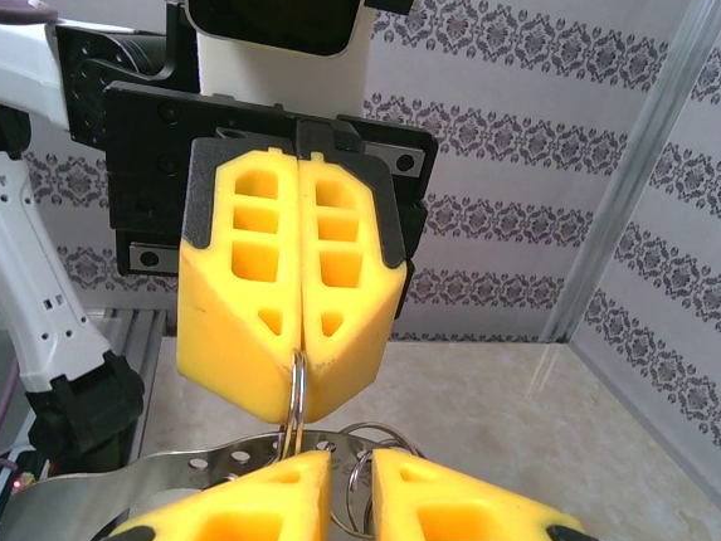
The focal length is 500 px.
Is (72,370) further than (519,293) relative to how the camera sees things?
No

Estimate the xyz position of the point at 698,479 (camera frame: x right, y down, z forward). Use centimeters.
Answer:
(46.2, 28.6, 67.1)

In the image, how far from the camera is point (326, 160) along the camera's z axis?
13.2cm

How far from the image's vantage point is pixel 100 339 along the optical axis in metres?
0.44

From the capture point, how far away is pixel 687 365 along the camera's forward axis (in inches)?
28.82

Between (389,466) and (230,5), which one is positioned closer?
(389,466)

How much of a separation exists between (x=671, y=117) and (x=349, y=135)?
0.83m

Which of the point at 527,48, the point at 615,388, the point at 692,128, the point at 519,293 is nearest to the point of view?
the point at 527,48

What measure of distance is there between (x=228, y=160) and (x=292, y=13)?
46mm

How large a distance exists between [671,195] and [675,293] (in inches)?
6.03

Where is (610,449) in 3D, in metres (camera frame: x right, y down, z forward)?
(0.350, 0.251, 0.688)

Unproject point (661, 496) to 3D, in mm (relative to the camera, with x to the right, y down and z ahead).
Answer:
(385, 289, 627)

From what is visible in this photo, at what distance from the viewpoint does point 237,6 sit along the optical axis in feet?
0.44

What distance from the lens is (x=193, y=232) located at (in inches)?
4.09

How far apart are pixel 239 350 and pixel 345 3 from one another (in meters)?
0.10

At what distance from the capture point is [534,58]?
28.12 inches

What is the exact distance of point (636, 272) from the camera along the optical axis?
83.3 cm

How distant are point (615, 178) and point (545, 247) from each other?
0.16 metres

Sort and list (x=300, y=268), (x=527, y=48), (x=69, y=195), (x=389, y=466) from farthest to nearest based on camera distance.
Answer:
(x=527, y=48) → (x=69, y=195) → (x=300, y=268) → (x=389, y=466)

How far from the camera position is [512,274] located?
2.957ft

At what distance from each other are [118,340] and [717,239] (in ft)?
2.83

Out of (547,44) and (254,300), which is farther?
(547,44)

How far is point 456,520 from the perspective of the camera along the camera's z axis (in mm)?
70
